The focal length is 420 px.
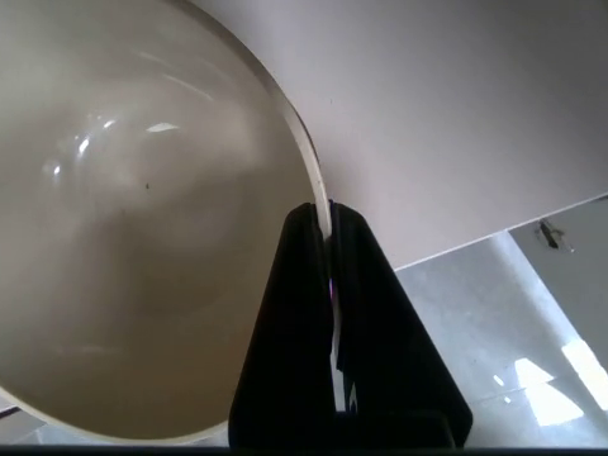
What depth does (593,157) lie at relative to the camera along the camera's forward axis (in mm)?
194

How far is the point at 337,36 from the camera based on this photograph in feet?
0.666

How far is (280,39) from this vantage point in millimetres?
206

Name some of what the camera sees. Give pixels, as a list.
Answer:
- bowl [80,217]

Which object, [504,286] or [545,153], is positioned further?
[504,286]

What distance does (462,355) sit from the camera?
573 mm

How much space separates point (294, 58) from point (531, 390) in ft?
1.802

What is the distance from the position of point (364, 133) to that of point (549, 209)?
0.095m

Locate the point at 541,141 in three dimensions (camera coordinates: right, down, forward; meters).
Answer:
(0.111, -0.041, 0.196)

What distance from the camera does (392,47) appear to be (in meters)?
0.200

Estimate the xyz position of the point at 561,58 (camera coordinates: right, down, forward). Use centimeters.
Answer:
(11.7, -7.7, 18.9)

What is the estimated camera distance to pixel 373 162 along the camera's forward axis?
21.0 cm

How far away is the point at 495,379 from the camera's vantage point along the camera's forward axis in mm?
562

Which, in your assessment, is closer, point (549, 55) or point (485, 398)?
point (549, 55)

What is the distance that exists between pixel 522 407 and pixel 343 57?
546 mm

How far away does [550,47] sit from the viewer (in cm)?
18.9

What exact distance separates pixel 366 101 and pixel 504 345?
479 mm
